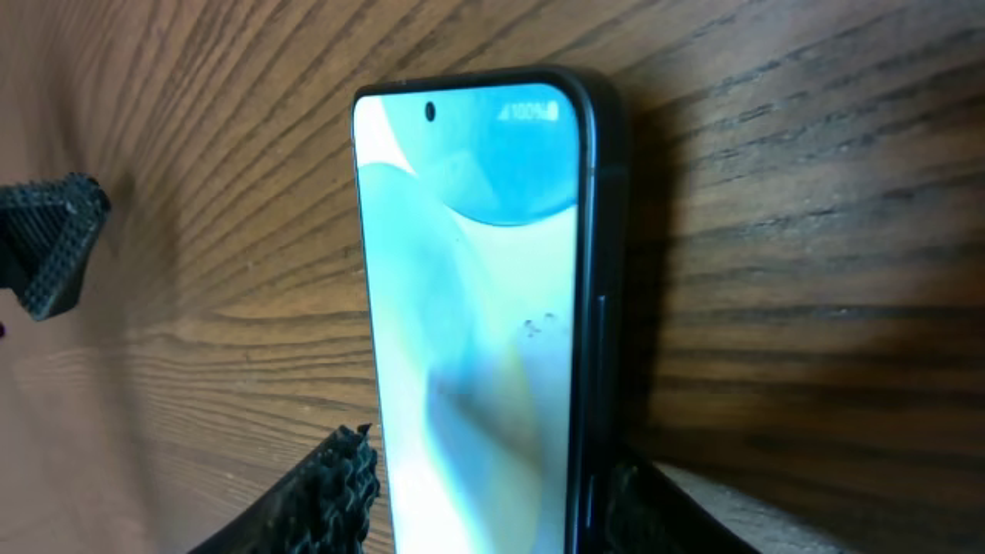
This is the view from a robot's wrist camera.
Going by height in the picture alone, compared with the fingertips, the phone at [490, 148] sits higher.
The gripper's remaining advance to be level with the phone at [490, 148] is 0.5 inches.
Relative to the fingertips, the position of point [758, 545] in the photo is lower.
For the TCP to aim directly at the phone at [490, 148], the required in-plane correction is 0.0 inches to the right and 2.2 inches up.
